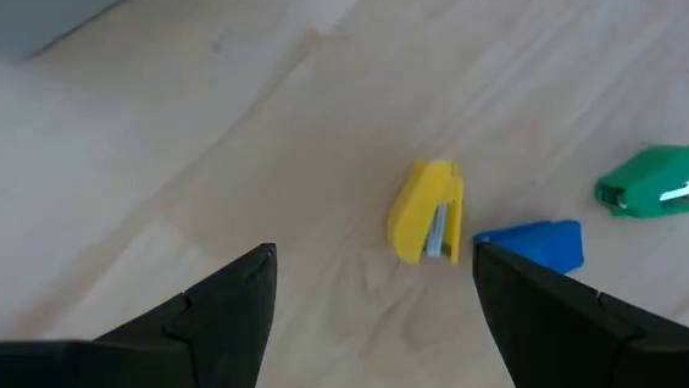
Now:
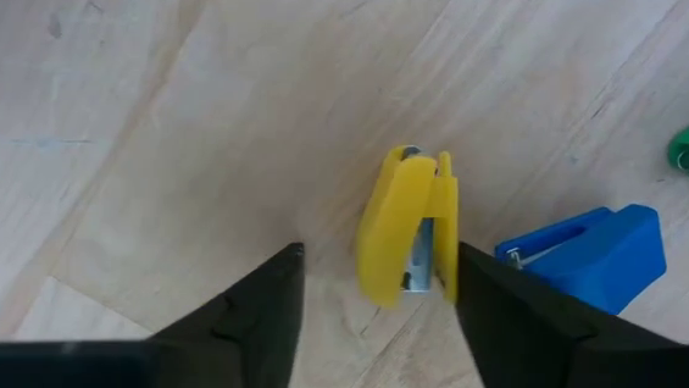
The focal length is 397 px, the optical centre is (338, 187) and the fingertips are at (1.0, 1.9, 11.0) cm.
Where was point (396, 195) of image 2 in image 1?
[421, 183]
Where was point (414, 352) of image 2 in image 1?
[415, 310]
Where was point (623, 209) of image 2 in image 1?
[560, 221]
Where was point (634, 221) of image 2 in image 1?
[565, 228]
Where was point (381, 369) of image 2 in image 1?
[387, 323]
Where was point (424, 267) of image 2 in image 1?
[438, 237]
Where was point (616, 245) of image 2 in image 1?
[552, 238]
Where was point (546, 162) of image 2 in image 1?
[516, 184]
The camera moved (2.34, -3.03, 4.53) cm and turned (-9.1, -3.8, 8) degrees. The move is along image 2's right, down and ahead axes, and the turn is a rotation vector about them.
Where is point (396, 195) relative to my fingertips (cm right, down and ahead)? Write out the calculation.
Match in image 1: (421, 183)
Lens distortion: small
With the camera's turn undone = (421, 183) rotated by (9.1, 3.8, -8) degrees = (445, 105)
Parallax in y = 105 − 195 = -90 px
Pixels from centre = 105 − 187 = -82 px
Depth = (focal length × move down − pixels from centre × move ahead) / parallax = (397 × (-3.03) − (-82) × 4.53) / (-90) = (-1202.91 − (-371.46)) / (-90) = -831.45 / (-90) = 9.2 cm
Right of the camera = (x − centre x) × depth / focal length = (396 − 338) × 9.2 / 397 = 1.3 cm
Down from the camera = (y − centre y) × depth / focal length = (195 − 187) × 9.2 / 397 = 0.2 cm
Offset = (right, down, depth) − fingertips = (1.3, 0.2, 9.2) − (1.0, 1.9, 11.0) = (0.3, -1.7, -1.8) cm
Would closing now pinch that exact spot? no
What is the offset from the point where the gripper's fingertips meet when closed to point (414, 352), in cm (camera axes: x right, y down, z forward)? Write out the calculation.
Match in image 1: (415, 310)
Lens distortion: small
With the camera's turn undone = (415, 310) rotated by (9.1, 3.8, -8) degrees = (451, 232)
Parallax in y = 232 − 352 = -120 px
Pixels from centre = 232 − 187 = 45 px
Depth = (focal length × move down − pixels from centre × move ahead) / parallax = (397 × (-3.03) − 45 × 4.53) / (-120) = (-1202.91 − 203.85) / (-120) = -1406.76 / (-120) = 11.7 cm
Right of the camera = (x − centre x) × depth / focal length = (414 − 338) × 11.7 / 397 = 2.2 cm
Down from the camera = (y − centre y) × depth / focal length = (352 − 187) × 11.7 / 397 = 4.9 cm
Offset = (right, down, depth) − fingertips = (2.2, 4.9, 11.7) − (1.0, 1.9, 11.0) = (1.2, 3.0, 0.7) cm
Would closing now pinch that exact spot? no
